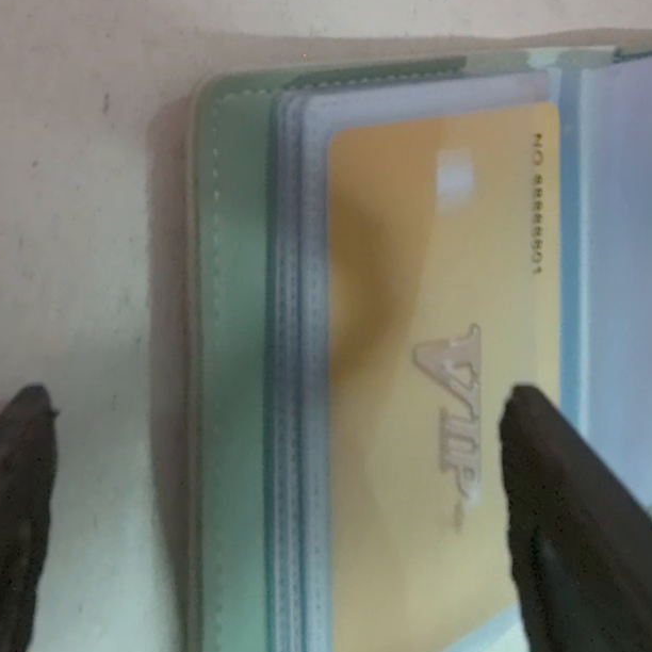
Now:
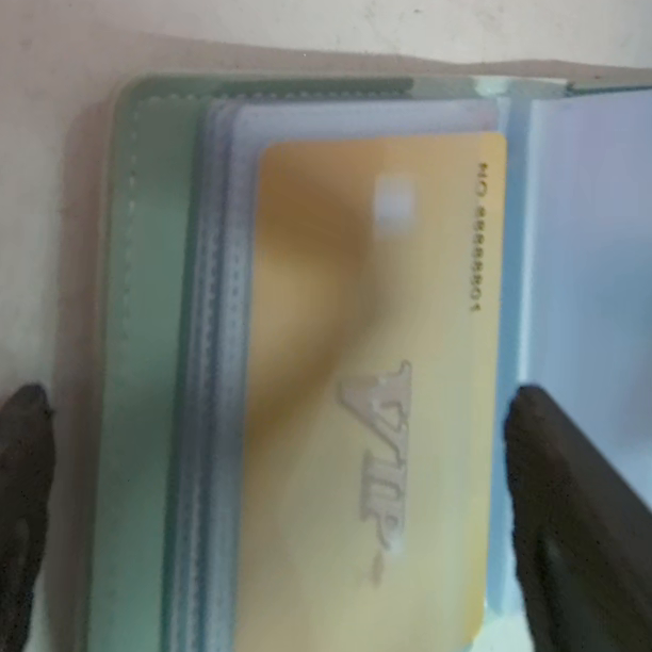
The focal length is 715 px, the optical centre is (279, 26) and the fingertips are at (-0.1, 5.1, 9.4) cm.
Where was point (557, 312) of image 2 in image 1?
[617, 268]
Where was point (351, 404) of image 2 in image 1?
[425, 366]
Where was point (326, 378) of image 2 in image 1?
[399, 345]
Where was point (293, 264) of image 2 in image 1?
[362, 242]
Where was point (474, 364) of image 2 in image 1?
[539, 324]
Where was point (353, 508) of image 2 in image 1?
[433, 461]
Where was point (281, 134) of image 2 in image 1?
[348, 120]
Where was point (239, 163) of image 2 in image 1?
[310, 150]
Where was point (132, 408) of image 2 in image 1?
[225, 376]
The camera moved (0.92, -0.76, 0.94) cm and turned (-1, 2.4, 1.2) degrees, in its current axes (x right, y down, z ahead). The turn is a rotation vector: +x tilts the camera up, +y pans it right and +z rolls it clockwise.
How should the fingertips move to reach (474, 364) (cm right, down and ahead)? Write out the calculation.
In image 1: (539, 324)
Lens distortion: small
Without the rotation = (539, 324) rotated by (1, -2.4, -1.2) degrees = (510, 300)
Parallax in y = 300 - 364 = -64 px
Pixels from centre = 300 - 26 = 274 px
Depth = (focal length × move down - pixels from centre × move ahead) / parallax = (715 × (-0.76) - 274 × 0.94) / (-64) = (-543.4 - 257.56) / (-64) = -800.96 / (-64) = 12.5 cm
Right of the camera ≈ 3.4 cm
Down from the camera ≈ 5.5 cm
From the fingertips = (right, down, depth) - fingertips = (3.4, 5.5, 12.5) - (-0.1, 5.1, 9.4) = (3.5, 0.4, 3.1) cm
Would closing now pinch that exact spot? no
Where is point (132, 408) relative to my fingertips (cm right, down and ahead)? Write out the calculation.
In image 1: (225, 376)
Lens distortion: small
Without the rotation = (225, 376) rotated by (1, -2.4, -1.2) degrees = (203, 363)
Parallax in x = 203 - 132 = 71 px
Pixels from centre = 203 - 279 = -76 px
Depth = (focal length × move right - pixels from centre × move ahead) / parallax = (715 × 0.92 - (-76) × 0.94) / 71 = (657.8 - (-71.44)) / 71 = 729.24 / 71 = 10.3 cm
Right of the camera ≈ -2.1 cm
Down from the camera ≈ 5.1 cm
From the fingertips = (right, down, depth) - fingertips = (-2.1, 5.1, 10.3) - (-0.1, 5.1, 9.4) = (-2.0, 0.0, 0.9) cm
Would closing now pinch that exact spot? maybe
